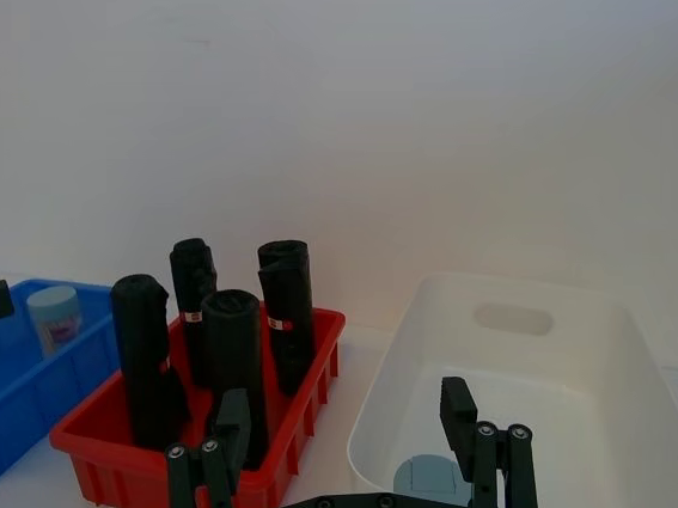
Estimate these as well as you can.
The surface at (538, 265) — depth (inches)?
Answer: Somewhere near 21.0 in.
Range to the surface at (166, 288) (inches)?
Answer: Close to 27.2 in.
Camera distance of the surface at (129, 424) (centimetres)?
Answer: 41.3 cm, roughly.
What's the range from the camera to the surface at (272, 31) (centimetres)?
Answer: Roughly 51.7 cm from the viewpoint.
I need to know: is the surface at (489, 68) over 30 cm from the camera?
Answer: Yes.
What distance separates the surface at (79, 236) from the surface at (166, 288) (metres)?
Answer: Estimated: 0.157 m.
